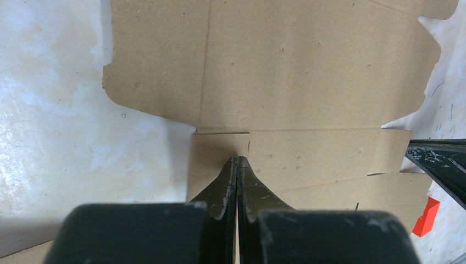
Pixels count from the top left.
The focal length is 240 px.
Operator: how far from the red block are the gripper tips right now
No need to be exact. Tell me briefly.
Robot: 30 cm from the fingertips.
